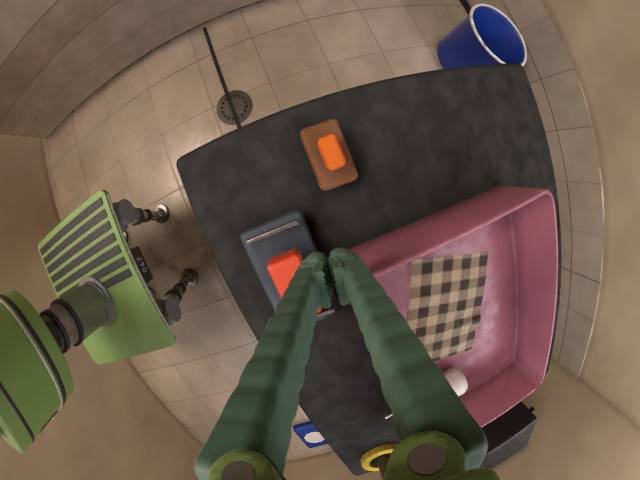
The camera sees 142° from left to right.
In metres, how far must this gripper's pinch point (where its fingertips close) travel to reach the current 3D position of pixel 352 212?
0.198

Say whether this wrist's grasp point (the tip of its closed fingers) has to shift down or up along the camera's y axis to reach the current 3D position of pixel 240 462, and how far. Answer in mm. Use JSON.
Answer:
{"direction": "down", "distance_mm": 26}

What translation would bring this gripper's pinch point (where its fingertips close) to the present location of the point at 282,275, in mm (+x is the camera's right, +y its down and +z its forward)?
(-58, 15, 94)

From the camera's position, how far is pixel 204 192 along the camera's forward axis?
38.3 cm

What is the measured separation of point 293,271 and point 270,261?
35 mm

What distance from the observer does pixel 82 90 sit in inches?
31.93

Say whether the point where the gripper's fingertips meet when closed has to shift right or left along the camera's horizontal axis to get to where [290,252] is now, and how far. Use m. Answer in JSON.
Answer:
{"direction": "left", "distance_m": 0.049}

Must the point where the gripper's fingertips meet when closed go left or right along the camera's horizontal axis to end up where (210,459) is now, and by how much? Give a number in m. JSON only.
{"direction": "left", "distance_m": 0.041}

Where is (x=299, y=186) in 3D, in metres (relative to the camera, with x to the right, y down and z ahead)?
(-0.032, -0.083, 0.395)

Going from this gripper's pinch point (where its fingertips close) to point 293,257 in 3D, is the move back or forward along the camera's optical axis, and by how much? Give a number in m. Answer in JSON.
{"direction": "forward", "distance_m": 0.091}

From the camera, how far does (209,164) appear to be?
14.74 inches

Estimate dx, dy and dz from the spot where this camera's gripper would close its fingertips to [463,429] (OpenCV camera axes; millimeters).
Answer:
(27, 19, -185)

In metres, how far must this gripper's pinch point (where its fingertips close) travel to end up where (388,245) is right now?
0.156

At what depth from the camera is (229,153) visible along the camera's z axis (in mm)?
374

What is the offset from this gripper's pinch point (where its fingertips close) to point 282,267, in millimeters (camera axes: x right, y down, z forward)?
(-57, 5, 92)

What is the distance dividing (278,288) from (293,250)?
0.179 ft

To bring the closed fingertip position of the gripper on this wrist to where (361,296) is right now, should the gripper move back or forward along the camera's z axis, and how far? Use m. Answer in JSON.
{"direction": "back", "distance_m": 0.089}

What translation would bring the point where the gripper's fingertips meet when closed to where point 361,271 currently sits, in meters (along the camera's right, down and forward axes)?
(0.019, -0.008, -0.050)

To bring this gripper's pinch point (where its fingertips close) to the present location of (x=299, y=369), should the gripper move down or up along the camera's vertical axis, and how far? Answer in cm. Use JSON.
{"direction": "down", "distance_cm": 3.1}
